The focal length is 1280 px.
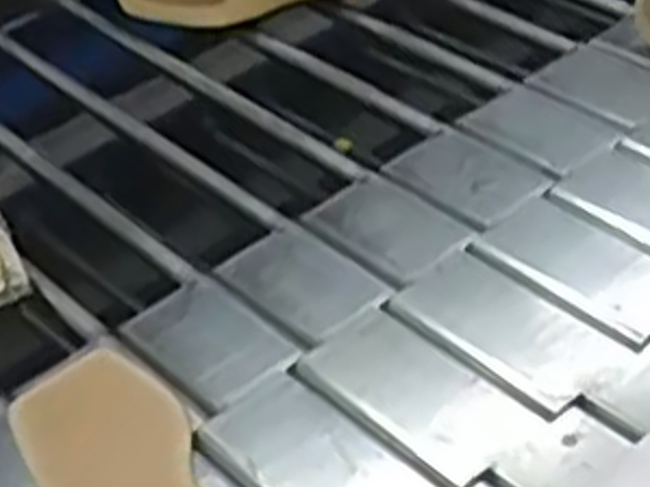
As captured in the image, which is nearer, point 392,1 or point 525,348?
point 525,348

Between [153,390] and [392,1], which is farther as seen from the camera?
[392,1]

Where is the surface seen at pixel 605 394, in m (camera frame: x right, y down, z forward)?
(0.136, 0.073, 0.609)

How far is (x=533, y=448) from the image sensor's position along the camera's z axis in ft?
1.923

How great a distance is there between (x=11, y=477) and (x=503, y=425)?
23.7cm

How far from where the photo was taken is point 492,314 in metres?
0.670

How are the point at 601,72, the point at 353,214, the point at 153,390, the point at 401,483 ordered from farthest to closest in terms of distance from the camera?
the point at 601,72, the point at 353,214, the point at 153,390, the point at 401,483

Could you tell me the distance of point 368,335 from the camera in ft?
2.190

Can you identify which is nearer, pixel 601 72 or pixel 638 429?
pixel 638 429

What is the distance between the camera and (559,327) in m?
0.647

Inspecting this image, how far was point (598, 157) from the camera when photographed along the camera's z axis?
2.505ft

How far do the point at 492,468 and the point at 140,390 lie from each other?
190 mm

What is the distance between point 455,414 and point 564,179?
0.200m

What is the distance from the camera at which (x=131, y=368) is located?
26.47 inches

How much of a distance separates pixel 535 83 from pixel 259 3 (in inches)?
8.46

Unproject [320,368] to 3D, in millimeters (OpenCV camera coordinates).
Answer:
(-2, 64, 653)

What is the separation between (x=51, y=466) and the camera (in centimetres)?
62.6

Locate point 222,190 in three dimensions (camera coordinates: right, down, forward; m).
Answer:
(-0.062, -0.032, 0.790)

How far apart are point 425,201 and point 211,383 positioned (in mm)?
179

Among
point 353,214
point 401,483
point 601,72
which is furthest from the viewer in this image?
point 601,72

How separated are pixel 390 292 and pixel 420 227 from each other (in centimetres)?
5.5

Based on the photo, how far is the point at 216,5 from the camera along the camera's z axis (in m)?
0.934

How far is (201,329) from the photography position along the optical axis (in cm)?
69.0
